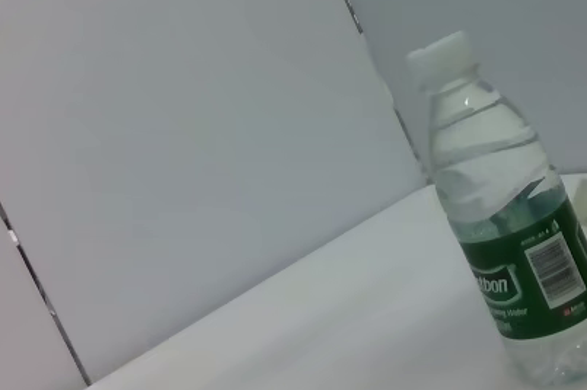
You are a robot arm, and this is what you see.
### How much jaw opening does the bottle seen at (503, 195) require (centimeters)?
The breadth of the bottle seen at (503, 195) is about 5.6 cm.

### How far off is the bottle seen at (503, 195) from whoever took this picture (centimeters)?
The bottle seen at (503, 195) lies at roughly 41.4 cm from the camera.

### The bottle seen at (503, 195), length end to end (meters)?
The estimate for the length of the bottle seen at (503, 195) is 0.174 m.

